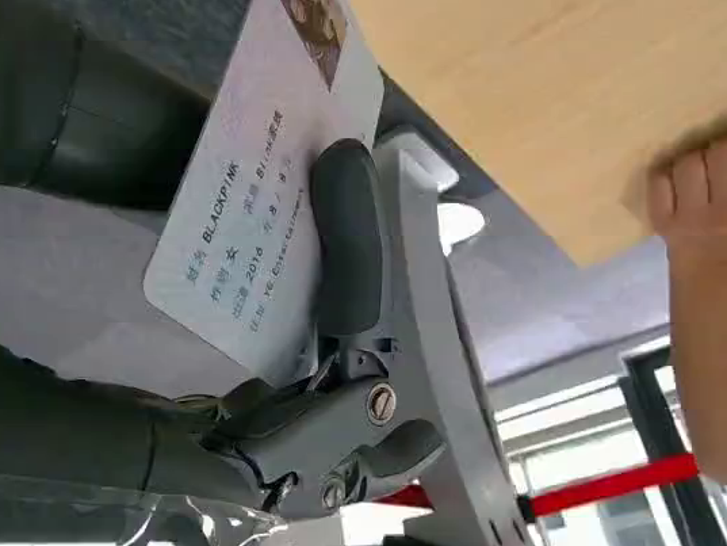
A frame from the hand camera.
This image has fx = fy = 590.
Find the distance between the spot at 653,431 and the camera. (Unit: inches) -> 135.7 in
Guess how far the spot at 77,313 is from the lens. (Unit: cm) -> 193.9 cm
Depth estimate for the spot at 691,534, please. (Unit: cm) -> 320.7 cm
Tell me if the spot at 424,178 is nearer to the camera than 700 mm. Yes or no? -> no
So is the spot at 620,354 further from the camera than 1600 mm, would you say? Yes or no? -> yes
